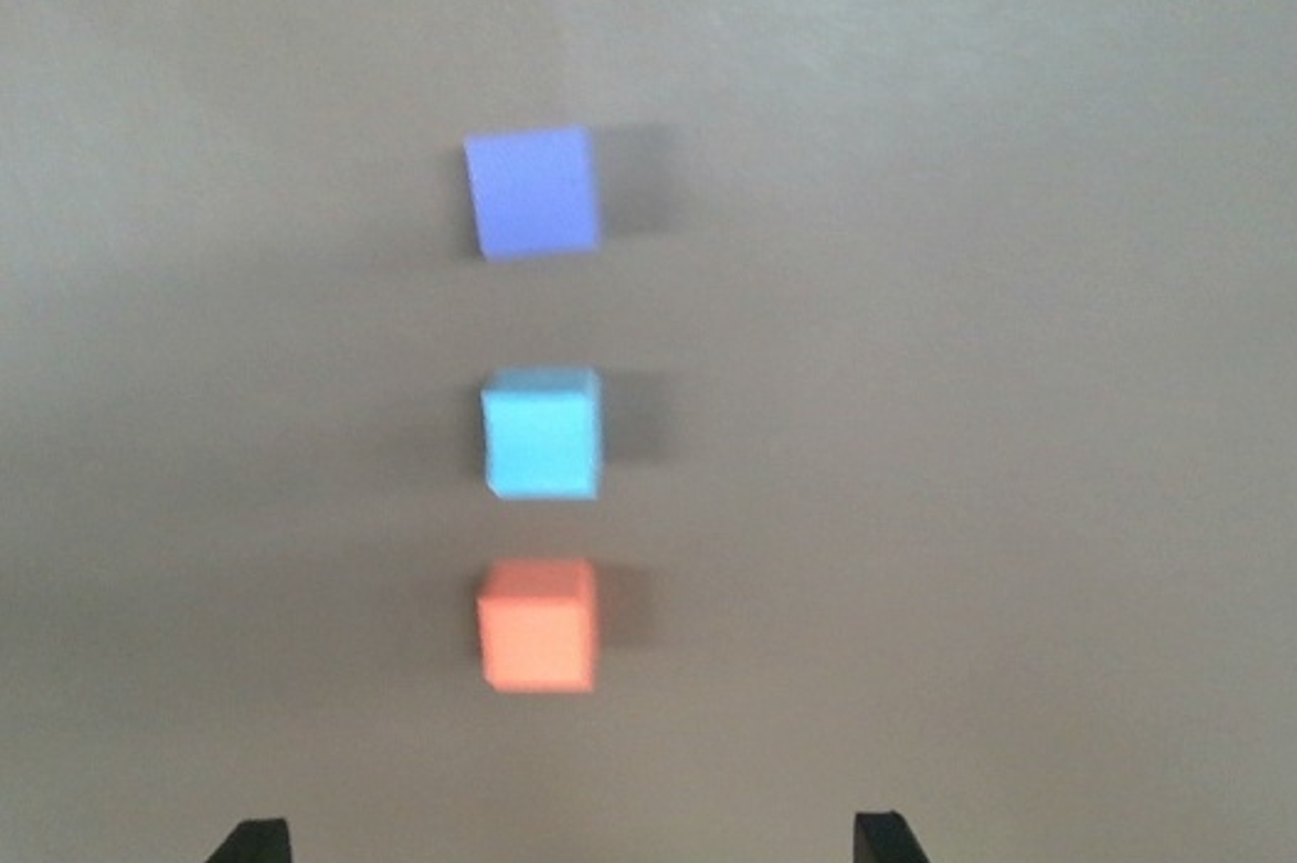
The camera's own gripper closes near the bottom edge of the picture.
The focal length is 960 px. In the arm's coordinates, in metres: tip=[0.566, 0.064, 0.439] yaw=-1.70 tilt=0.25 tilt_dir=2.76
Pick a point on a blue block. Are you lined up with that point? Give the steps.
Blue block: at (536, 193)
Spot straight below the gripper: (657, 325)
Gap right in the picture ≈ -0.060 m
Gap up in the picture ≈ 0.082 m
Picture right, in the arm's axes = (cos(yaw), sin(yaw)) = (cos(-1.70), sin(-1.70)) = (-0.129, -0.992)
Picture up, in the arm's axes = (-sin(yaw), cos(yaw)) = (0.992, -0.129)
Move = gap right × picture right + gap up × picture up = -0.060 × (-0.129, -0.992) + 0.082 × (0.992, -0.129) = (0.089, 0.049) m
New position = tip + move = (0.566, 0.064) + (0.089, 0.049) = (0.655, 0.113) m
Length of the move = √(0.089² + 0.049²) = 0.102 m
Lined up (within 0.02 m)? 0.102 ≥ 0.02, so no
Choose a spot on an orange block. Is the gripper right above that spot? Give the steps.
Orange block: at (536, 602)
Spot straight below the gripper: (657, 325)
Gap right in the picture ≈ -0.072 m
Gap up in the picture ≈ -0.161 m
Picture right, in the arm's axes = (cos(yaw), sin(yaw)) = (cos(-1.70), sin(-1.70)) = (-0.129, -0.992)
Picture up, in the arm's axes = (-sin(yaw), cos(yaw)) = (0.992, -0.129)
Move = gap right × picture right + gap up × picture up = -0.072 × (-0.129, -0.992) + (-0.161) × (0.992, -0.129) = (-0.150, 0.092) m
New position = tip + move = (0.566, 0.064) + (-0.150, 0.092) = (0.416, 0.156) m
Length of the move = √((-0.150)² + 0.092²) = 0.176 m
Lined up (within 0.02 m)? 0.176 ≥ 0.02, so no
